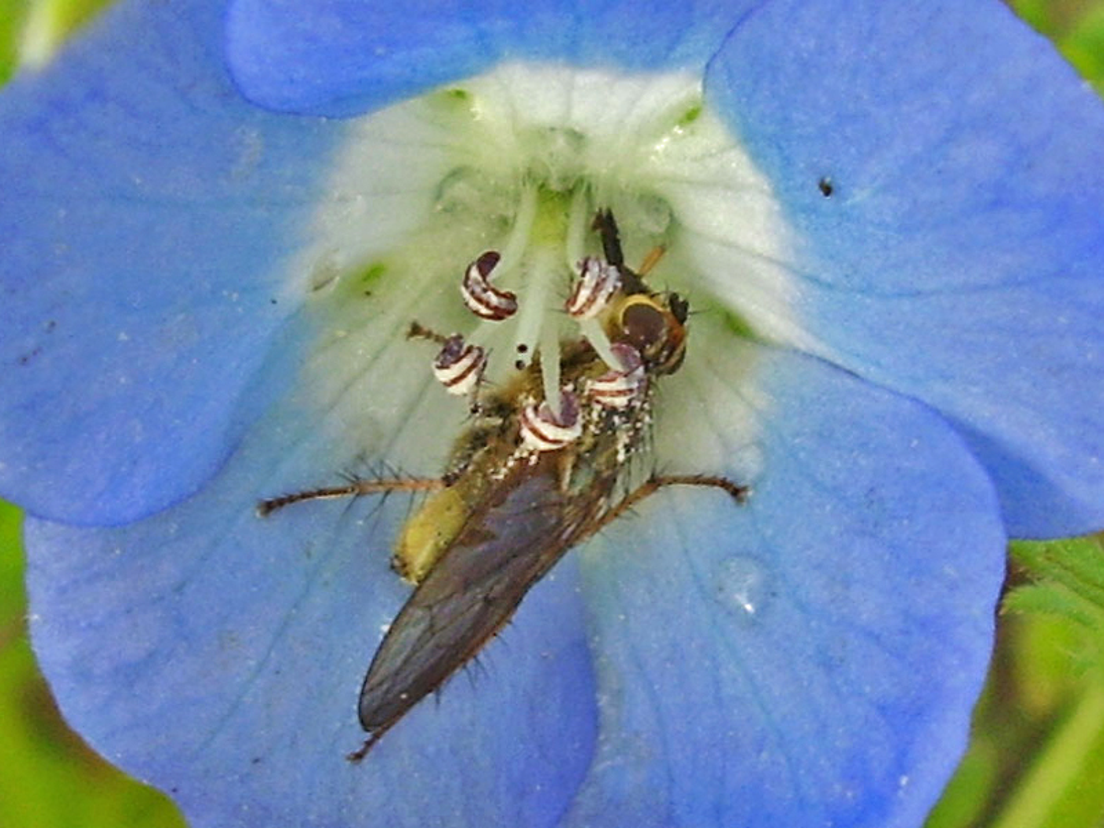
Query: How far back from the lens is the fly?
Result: 2.4 inches
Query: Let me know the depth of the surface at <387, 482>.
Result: 2.4 inches
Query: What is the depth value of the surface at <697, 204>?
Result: 2.4 inches
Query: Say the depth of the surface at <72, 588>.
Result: 2.4 inches
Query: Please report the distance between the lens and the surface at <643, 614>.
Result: 2.5 inches
